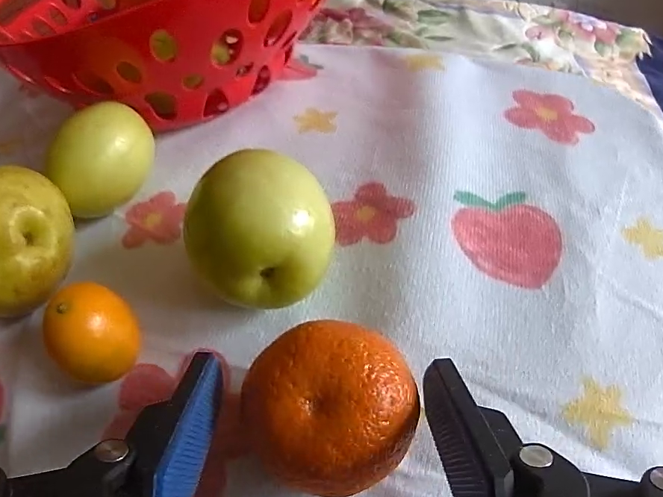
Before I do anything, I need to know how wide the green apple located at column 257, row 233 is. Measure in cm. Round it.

5cm.

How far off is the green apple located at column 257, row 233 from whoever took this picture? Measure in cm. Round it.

13cm.

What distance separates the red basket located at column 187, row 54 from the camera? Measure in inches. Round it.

7in.

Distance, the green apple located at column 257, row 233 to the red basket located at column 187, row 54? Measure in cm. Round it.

10cm.

